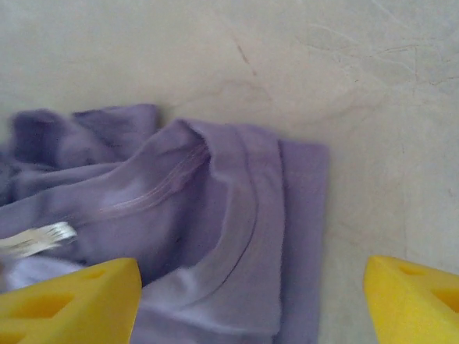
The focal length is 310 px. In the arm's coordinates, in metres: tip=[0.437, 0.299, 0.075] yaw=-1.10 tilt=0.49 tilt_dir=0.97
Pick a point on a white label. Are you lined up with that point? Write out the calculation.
White label: at (28, 242)
Going straight down, the gripper lands at: (273, 237)
Error right in the picture ≈ -0.104 m
Error up in the picture ≈ -0.002 m
Picture right, in the arm's axes = (cos(yaw), sin(yaw)) = (cos(-1.10), sin(-1.10)) = (0.454, -0.891)
Picture up, in the arm's axes = (-sin(yaw), cos(yaw)) = (0.891, 0.454)
Move = error right * picture right + error up * picture up = -0.104 * (0.454, -0.891) + (-0.002) * (0.891, 0.454) = (-0.049, 0.092) m
Target = tip + move = (0.437, 0.299) + (-0.049, 0.092) = (0.388, 0.391) m
Length of the move = sqrt((-0.049)^2 + 0.092^2) = 0.104 m
Lined up (within 0.02 m)? 0.104 >= 0.02, so no
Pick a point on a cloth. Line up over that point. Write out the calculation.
Cloth: at (214, 205)
Going straight down, the gripper lands at: (273, 237)
Error right in the picture ≈ -0.026 m
Error up in the picture ≈ 0.013 m
Picture right, in the arm's axes = (cos(yaw), sin(yaw)) = (cos(-1.10), sin(-1.10)) = (0.454, -0.891)
Picture up, in the arm's axes = (-sin(yaw), cos(yaw)) = (0.891, 0.454)
Move = error right * picture right + error up * picture up = -0.026 * (0.454, -0.891) + 0.013 * (0.891, 0.454) = (0.000, 0.029) m
Target = tip + move = (0.437, 0.299) + (0.000, 0.029) = (0.437, 0.328) m
Length of the move = sqrt(0.000^2 + 0.029^2) = 0.029 m
Lined up to begin with (within 0.02 m)? 0.029 >= 0.02, so no
